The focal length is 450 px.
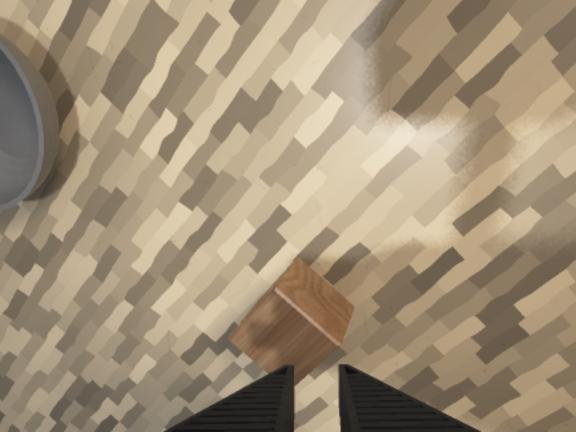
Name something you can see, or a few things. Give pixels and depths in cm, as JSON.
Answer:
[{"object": "cube", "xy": [294, 322], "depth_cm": 21.5}]

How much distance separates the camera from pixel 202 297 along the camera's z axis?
0.279 metres

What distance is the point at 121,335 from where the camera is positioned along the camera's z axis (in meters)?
0.308

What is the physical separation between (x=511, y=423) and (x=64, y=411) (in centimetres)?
31.9

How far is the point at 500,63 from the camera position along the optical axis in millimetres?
198

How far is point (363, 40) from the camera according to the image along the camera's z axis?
213 mm

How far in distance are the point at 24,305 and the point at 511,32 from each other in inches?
13.43

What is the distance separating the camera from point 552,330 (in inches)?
8.73

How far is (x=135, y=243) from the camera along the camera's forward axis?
28.3 cm

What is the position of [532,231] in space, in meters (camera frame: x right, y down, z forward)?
(0.117, 0.008, 0.212)

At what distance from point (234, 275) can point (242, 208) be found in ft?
0.140

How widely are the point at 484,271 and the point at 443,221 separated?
3.4 cm

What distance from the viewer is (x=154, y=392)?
315 millimetres

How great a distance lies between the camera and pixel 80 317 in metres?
0.314

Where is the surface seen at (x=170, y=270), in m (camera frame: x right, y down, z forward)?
(-0.072, 0.034, 0.281)
